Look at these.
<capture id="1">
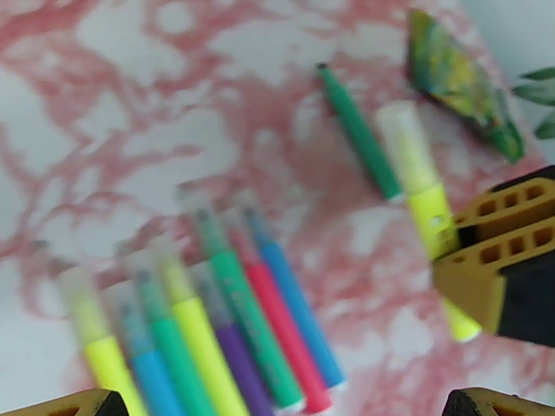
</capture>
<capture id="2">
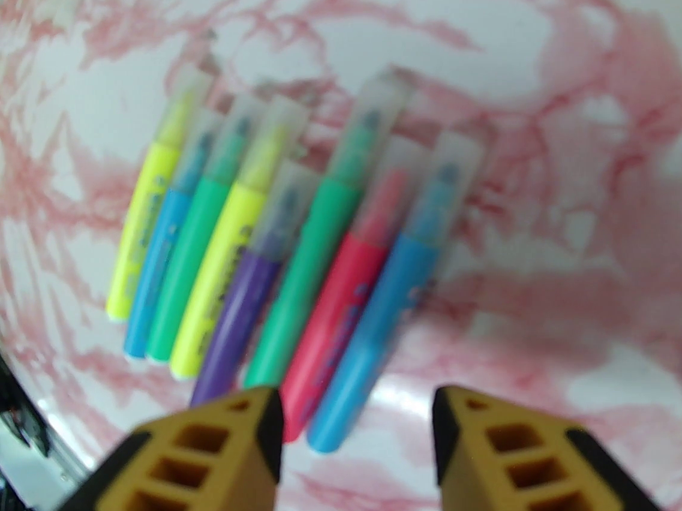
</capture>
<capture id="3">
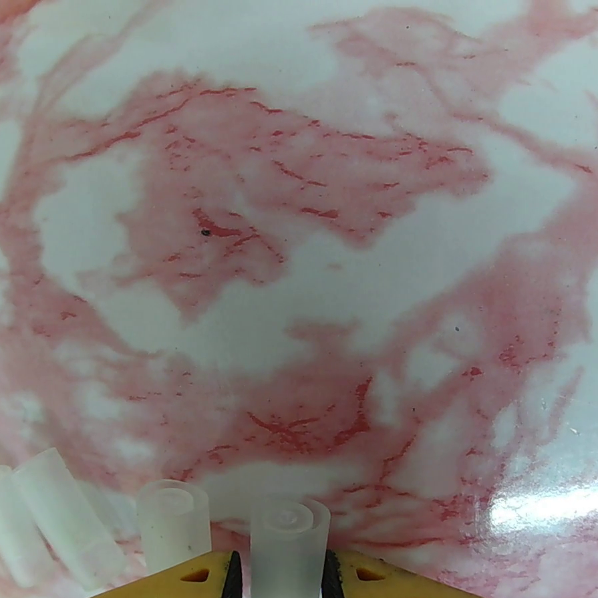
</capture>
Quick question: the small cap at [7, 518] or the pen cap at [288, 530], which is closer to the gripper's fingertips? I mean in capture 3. pen cap
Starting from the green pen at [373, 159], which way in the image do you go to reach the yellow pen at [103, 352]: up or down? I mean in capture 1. down
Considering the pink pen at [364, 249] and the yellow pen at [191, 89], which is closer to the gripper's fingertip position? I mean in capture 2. pink pen
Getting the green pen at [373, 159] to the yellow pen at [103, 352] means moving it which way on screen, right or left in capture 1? left
